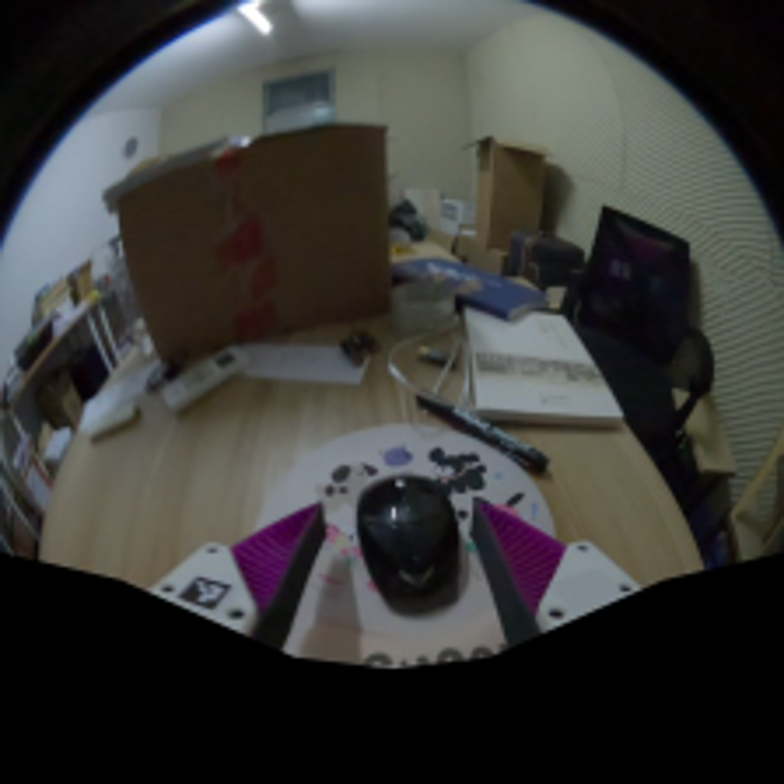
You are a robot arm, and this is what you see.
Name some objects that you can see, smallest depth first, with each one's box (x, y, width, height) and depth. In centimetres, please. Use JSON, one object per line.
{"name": "round mouse pad", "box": [259, 424, 294, 241], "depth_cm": 15.8}
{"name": "black computer mouse", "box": [357, 476, 105, 136], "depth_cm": 15.9}
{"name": "black marker pen", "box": [416, 396, 134, 76], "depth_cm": 24.8}
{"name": "white remote control", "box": [161, 346, 84, 67], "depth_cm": 33.2}
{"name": "large cardboard box", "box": [105, 126, 287, 234], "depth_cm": 34.8}
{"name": "white paper sheet", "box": [242, 343, 126, 42], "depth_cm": 40.9}
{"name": "clear plastic container", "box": [392, 280, 63, 56], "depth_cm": 41.4}
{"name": "blue book", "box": [392, 259, 154, 63], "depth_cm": 50.2}
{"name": "large cardboard box", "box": [469, 136, 77, 116], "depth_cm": 149.0}
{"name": "white box", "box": [441, 200, 35, 34], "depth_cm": 282.1}

